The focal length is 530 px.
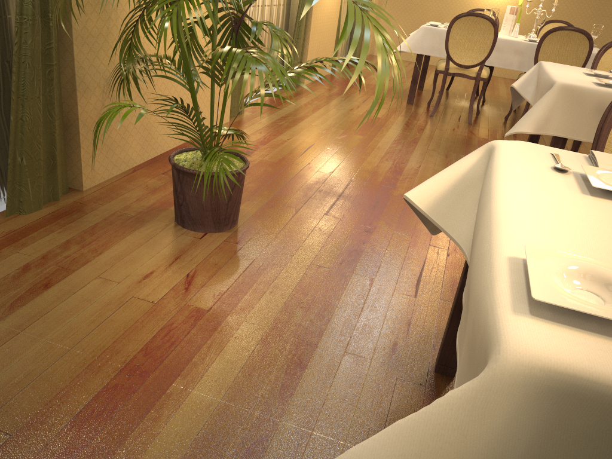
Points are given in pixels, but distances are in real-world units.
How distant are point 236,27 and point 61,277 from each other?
1.15 meters

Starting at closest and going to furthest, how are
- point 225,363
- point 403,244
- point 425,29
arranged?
point 225,363 < point 403,244 < point 425,29

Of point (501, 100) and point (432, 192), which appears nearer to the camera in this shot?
point (432, 192)

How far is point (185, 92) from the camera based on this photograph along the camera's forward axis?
3279 millimetres

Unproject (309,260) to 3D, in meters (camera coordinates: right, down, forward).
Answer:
(0.02, 0.13, 2.24)

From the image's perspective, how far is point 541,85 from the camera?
296 centimetres

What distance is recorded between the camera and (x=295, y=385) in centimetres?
155

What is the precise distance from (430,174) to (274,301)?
1.90 m

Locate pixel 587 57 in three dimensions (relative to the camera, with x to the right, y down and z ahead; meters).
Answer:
(2.37, -1.45, 4.46)

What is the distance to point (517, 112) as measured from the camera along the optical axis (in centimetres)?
576

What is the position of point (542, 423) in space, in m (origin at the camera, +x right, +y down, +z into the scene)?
(0.25, 0.21, 0.56)

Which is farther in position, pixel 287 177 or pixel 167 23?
pixel 287 177

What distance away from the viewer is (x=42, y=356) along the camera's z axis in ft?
5.02

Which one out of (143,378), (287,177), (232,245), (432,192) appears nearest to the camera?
(432,192)

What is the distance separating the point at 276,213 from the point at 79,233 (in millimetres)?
901

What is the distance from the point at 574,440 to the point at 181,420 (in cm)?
106

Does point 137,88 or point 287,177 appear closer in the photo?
point 137,88

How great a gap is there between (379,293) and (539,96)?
1.69 m

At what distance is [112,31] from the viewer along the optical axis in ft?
8.17

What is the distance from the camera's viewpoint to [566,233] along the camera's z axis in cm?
87

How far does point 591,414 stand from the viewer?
549 mm

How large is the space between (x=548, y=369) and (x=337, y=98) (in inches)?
194

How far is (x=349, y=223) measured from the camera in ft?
8.59
